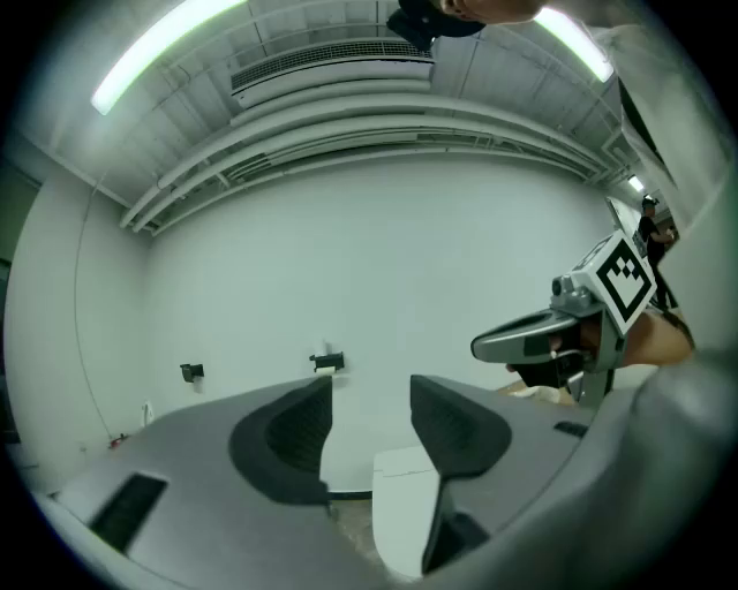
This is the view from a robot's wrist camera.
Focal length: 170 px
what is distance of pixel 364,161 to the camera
1218 mm
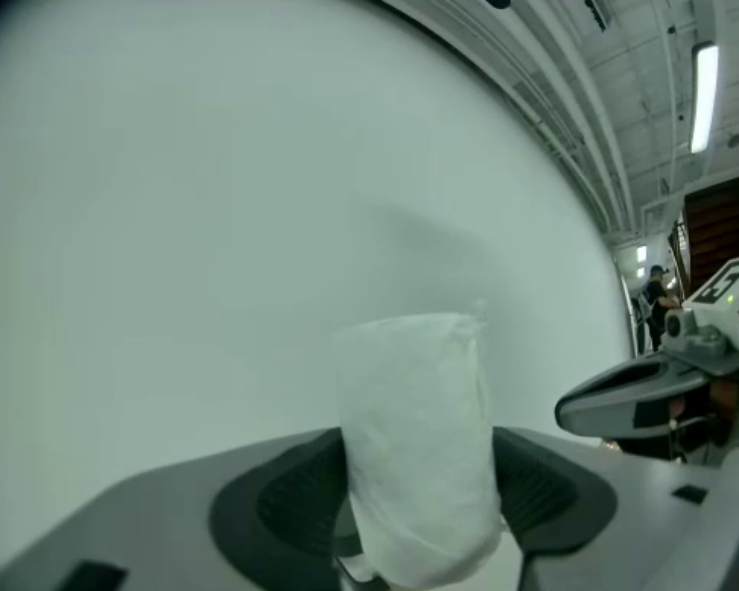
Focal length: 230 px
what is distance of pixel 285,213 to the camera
242 mm
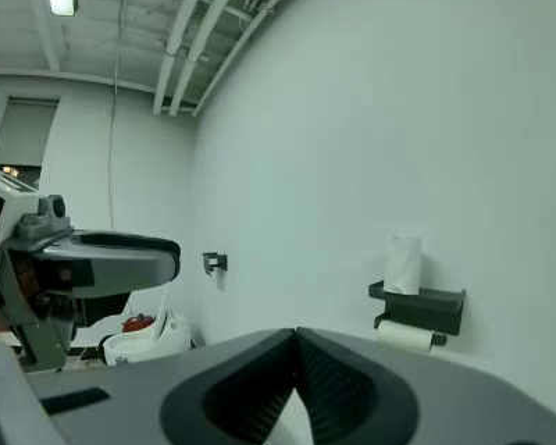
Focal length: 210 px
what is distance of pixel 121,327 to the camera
1622 mm
